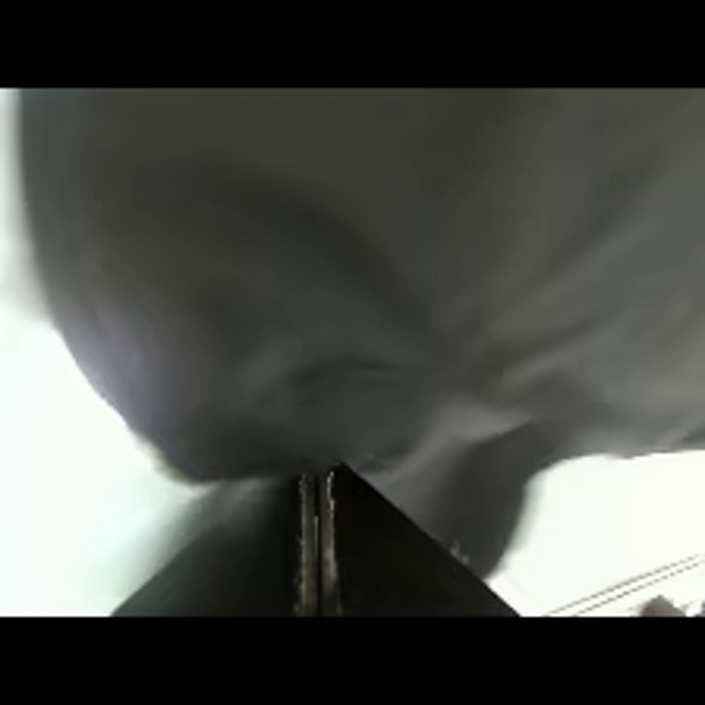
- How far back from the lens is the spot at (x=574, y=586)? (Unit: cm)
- 46.6 centimetres
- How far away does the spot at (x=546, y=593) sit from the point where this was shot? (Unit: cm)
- 43.5 centimetres
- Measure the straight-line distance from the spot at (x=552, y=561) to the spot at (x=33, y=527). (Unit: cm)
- 31.3 centimetres
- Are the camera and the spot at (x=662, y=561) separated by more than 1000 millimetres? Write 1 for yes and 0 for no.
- 0
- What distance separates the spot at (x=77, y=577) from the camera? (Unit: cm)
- 19.1 centimetres
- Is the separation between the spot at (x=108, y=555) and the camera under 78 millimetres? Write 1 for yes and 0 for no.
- 0
